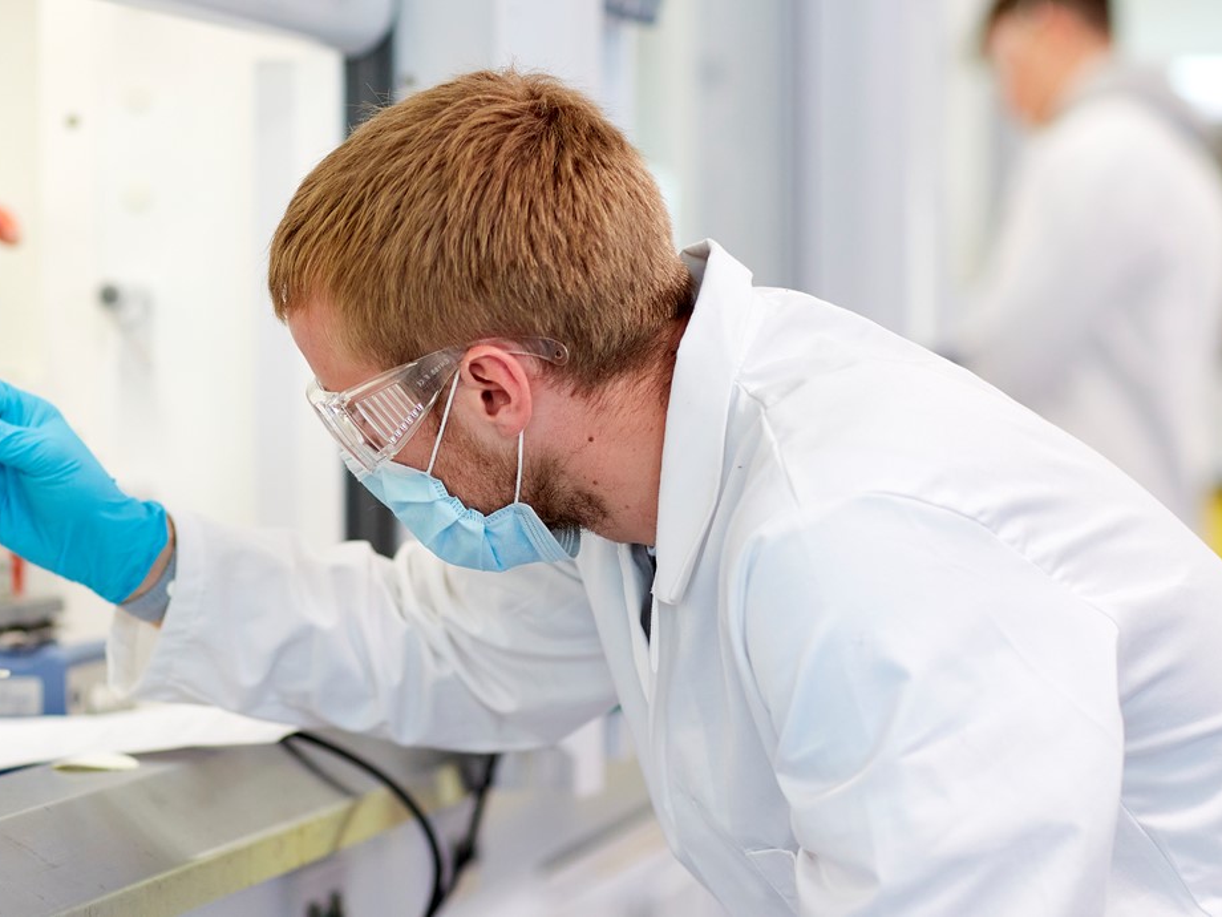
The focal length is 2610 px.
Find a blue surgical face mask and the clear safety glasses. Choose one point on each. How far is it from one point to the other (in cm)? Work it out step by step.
Blue surgical face mask: pixel (462, 520), depth ≈ 135.9 cm
Clear safety glasses: pixel (401, 400), depth ≈ 132.1 cm
Difference in the image plane ≈ 7.0 cm
Depth difference = 135.9 - 132.1 = 3.8 cm
Straight-line distance = √(difference in the image plane² + depth difference²) = √(7.0² + 3.8²) = 8.0 cm
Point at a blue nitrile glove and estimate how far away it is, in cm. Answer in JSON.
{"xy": [41, 487], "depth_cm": 138.6}
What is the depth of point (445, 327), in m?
1.297
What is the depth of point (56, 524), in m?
1.403
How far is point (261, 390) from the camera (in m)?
1.786
